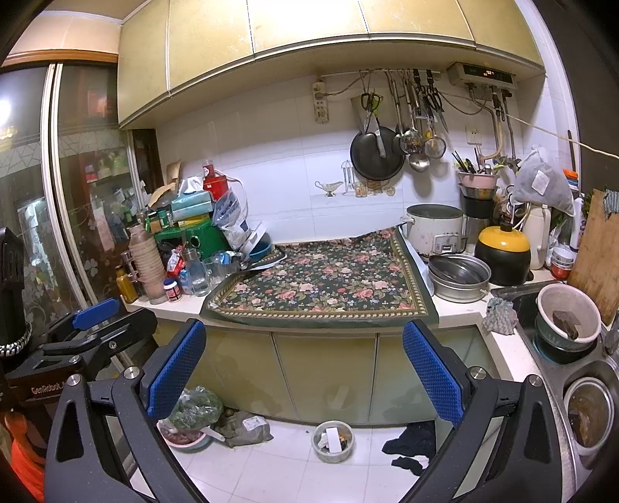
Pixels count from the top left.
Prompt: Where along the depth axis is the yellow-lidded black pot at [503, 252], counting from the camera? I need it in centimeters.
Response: 56 cm

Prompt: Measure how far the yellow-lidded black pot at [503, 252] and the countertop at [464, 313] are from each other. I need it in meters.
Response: 0.27 m

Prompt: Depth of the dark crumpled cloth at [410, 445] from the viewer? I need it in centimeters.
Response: 74 cm

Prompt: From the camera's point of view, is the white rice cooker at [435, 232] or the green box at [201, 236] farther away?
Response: the green box

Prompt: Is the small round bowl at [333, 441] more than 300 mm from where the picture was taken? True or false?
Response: true

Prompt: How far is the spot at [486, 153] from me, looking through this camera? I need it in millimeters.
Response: 766 mm

